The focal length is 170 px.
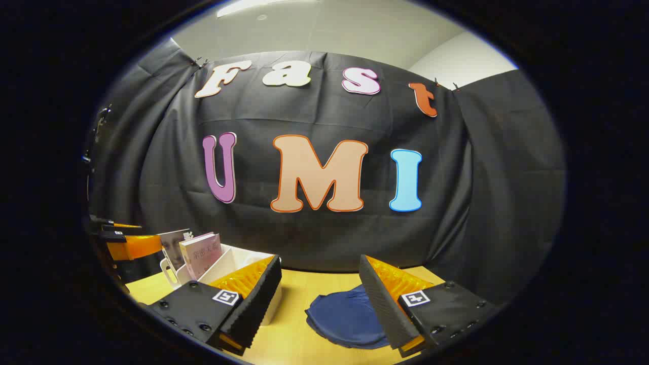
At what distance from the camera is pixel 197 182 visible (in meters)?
0.555

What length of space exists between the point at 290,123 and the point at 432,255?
1.051 metres

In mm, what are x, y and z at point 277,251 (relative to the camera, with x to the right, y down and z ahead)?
(-203, 312, 621)

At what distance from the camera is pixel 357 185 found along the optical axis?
62.1cm

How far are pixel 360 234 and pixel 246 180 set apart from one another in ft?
1.731

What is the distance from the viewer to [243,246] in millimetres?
610

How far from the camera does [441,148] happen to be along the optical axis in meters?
0.670

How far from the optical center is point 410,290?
6.9 centimetres

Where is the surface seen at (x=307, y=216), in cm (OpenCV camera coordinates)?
(-6.6, 13.1, 61.4)

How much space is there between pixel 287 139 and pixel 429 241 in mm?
876

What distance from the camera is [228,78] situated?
56.0 cm

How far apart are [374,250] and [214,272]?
635 millimetres

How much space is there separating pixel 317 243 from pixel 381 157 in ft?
1.584

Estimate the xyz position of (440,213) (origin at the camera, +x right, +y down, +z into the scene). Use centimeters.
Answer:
(60.5, 15.5, 67.5)

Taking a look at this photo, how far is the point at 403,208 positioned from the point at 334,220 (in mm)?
315

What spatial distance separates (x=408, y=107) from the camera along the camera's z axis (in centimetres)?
64.6

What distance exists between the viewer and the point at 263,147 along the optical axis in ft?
1.904

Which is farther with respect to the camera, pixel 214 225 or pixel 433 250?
pixel 433 250

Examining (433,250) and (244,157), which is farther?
(433,250)

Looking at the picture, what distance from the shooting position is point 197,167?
555 mm
